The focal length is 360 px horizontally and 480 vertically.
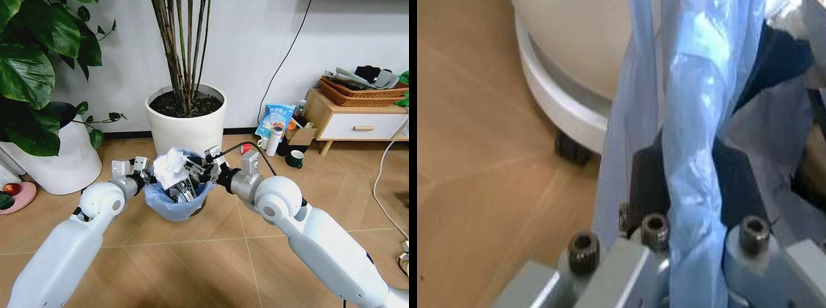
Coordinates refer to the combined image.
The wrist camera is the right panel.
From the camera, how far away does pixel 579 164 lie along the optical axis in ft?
1.84

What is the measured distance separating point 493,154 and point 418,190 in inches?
4.14

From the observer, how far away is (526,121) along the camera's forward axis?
592 mm

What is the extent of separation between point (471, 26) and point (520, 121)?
0.653ft

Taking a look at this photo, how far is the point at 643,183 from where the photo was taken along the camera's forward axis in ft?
0.37

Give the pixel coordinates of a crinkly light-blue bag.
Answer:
(691, 40)

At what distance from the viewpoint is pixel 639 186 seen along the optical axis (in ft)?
0.37

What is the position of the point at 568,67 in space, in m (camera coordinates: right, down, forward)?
(-0.063, -0.079, 0.446)

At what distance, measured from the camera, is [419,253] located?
49.8 centimetres

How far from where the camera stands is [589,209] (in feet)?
1.74

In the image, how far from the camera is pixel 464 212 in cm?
52.4

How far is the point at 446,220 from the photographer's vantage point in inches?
20.43

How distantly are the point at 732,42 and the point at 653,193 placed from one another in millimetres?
40

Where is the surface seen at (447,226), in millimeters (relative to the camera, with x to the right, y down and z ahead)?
(-236, 73, 515)

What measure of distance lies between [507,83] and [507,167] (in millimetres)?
127
